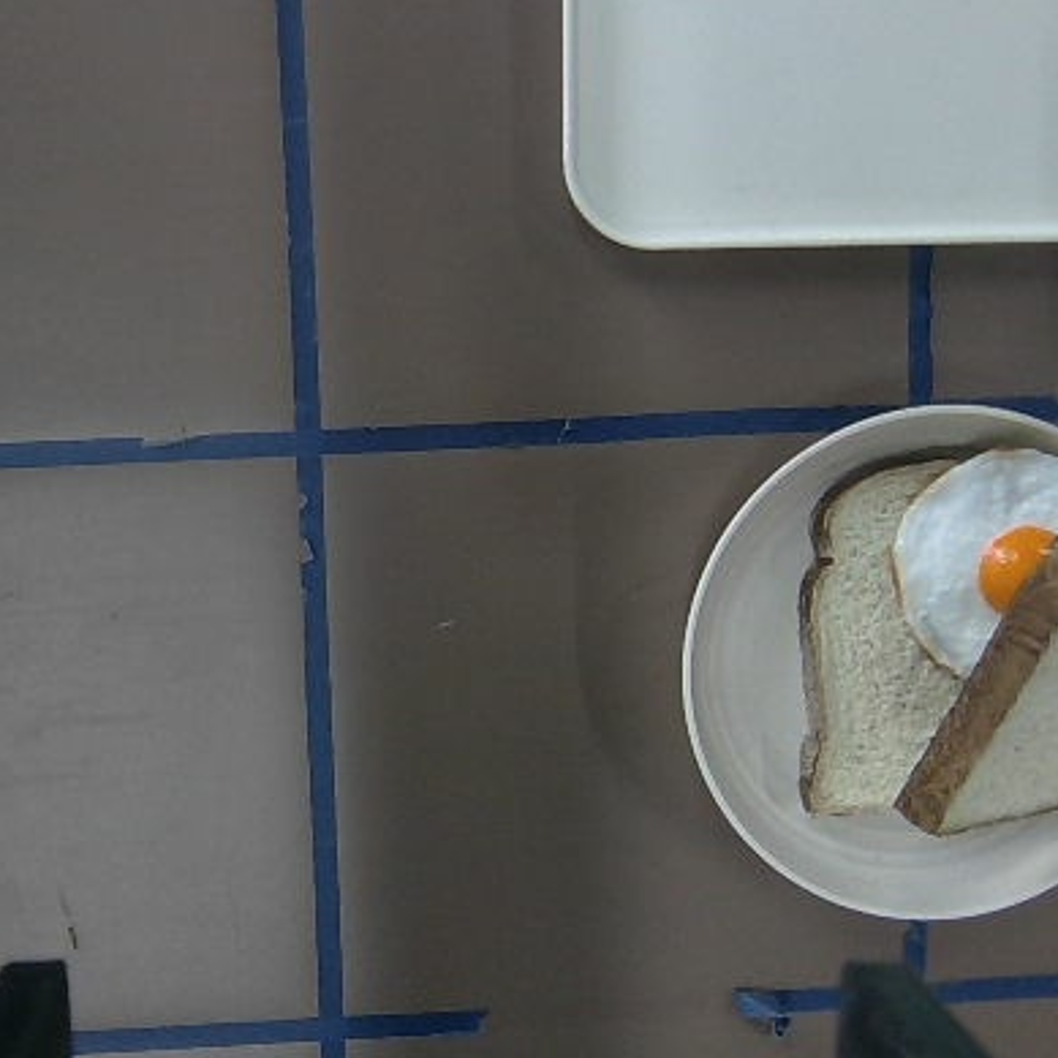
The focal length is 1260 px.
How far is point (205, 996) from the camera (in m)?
0.512
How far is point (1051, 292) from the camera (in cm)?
49.3
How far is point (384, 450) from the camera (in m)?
0.491
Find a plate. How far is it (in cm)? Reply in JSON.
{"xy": [874, 863], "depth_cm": 50.1}
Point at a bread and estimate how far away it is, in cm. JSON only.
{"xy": [879, 697], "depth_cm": 48.6}
